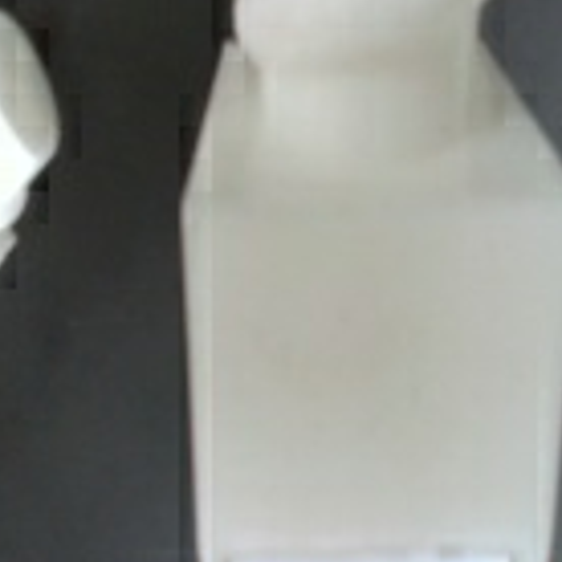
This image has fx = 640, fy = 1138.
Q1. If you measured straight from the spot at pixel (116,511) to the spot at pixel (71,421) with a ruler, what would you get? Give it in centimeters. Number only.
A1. 1.9

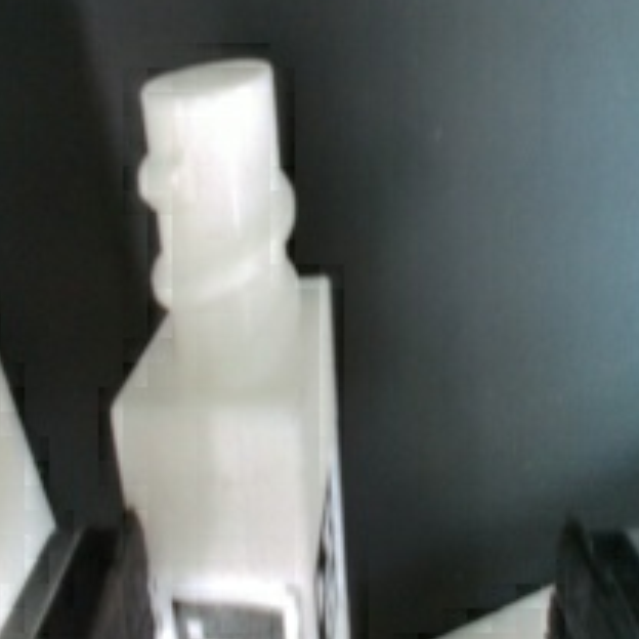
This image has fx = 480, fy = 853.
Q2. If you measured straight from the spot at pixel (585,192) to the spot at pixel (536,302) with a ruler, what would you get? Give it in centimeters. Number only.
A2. 1.7

